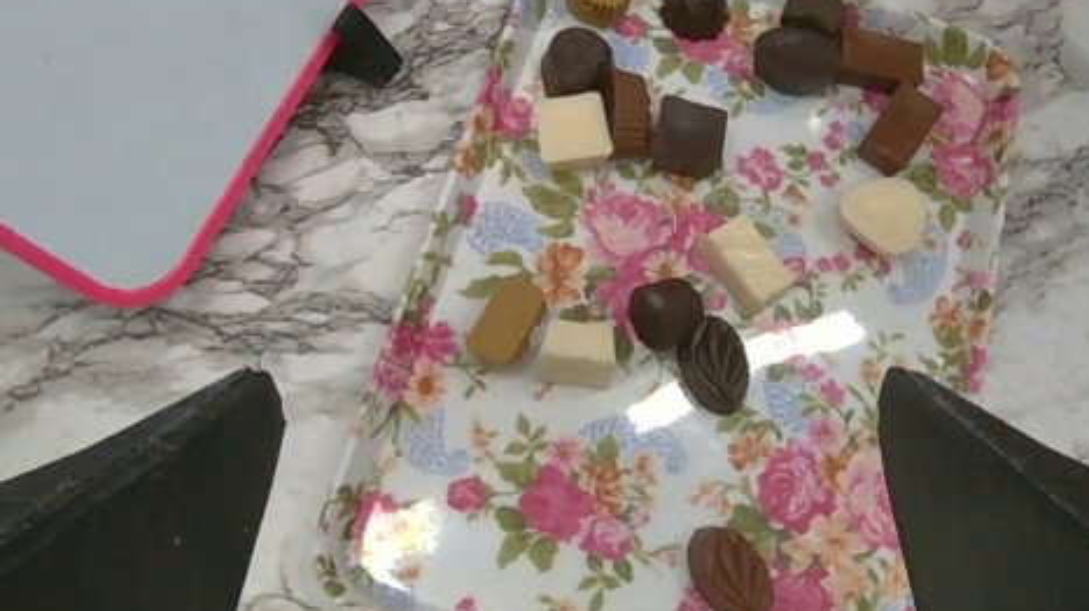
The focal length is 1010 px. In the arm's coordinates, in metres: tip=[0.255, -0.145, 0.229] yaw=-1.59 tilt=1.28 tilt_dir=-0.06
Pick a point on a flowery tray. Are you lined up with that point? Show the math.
Flowery tray: pixel (523, 497)
Going straight down, the gripper lands at: (504, 566)
Error right in the picture ≈ 0.006 m
Error up in the picture ≈ 0.023 m
Picture right, in the arm's axes = (cos(yaw), sin(yaw)) = (cos(-1.59), sin(-1.59)) = (-0.019, -1.000)
Picture up, in the arm's axes = (-sin(yaw), cos(yaw)) = (1.000, -0.019)
Move = error right * picture right + error up * picture up = 0.006 * (-0.019, -1.000) + 0.023 * (1.000, -0.019) = (0.023, -0.006) m
Target = tip + move = (0.255, -0.145) + (0.023, -0.006) = (0.278, -0.151) m
Length of the move = sqrt(0.023^2 + (-0.006)^2) = 0.024 m
Lined up (within 0.02 m)? 0.024 >= 0.02, so no
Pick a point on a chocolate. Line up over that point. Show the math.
Chocolate: pixel (714, 374)
Going straight down, the gripper lands at: (504, 566)
Error right in the picture ≈ 0.072 m
Error up in the picture ≈ 0.065 m
Picture right, in the arm's axes = (cos(yaw), sin(yaw)) = (cos(-1.59), sin(-1.59)) = (-0.019, -1.000)
Picture up, in the arm's axes = (-sin(yaw), cos(yaw)) = (1.000, -0.019)
Move = error right * picture right + error up * picture up = 0.072 * (-0.019, -1.000) + 0.065 * (1.000, -0.019) = (0.064, -0.073) m
Target = tip + move = (0.255, -0.145) + (0.064, -0.073) = (0.319, -0.218) m
Length of the move = sqrt(0.064^2 + (-0.073)^2) = 0.097 m
Lined up to begin with (within 0.02 m)? 0.097 >= 0.02, so no
